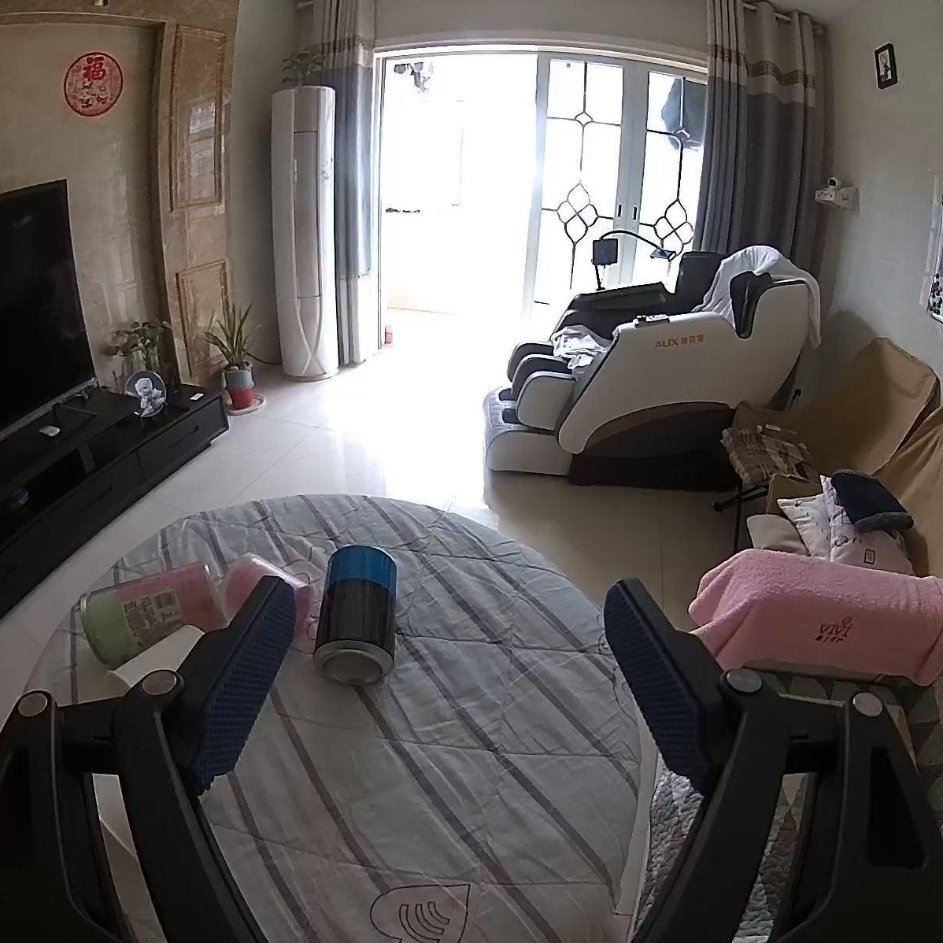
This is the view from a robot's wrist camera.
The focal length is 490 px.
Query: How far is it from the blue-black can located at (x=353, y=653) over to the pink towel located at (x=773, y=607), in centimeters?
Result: 67.4 centimeters
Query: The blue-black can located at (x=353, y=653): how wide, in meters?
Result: 0.060 meters
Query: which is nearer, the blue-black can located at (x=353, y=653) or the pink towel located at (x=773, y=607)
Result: the blue-black can
